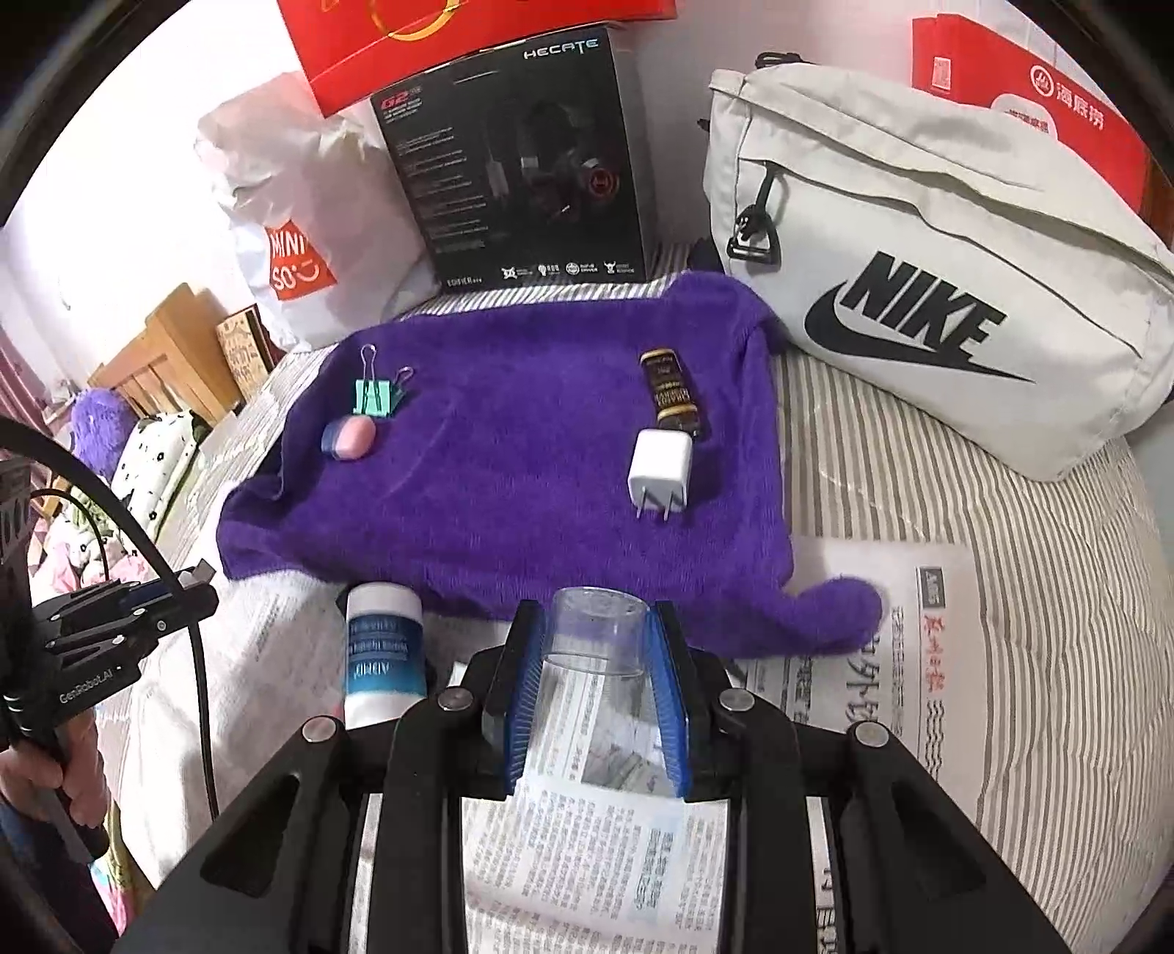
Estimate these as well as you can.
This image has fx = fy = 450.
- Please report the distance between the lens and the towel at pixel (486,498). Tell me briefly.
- I'd estimate 24.5 centimeters.
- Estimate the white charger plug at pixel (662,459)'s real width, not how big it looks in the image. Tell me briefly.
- 2.8 centimeters or so.
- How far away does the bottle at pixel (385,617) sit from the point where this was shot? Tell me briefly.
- About 16.8 centimeters from the camera.
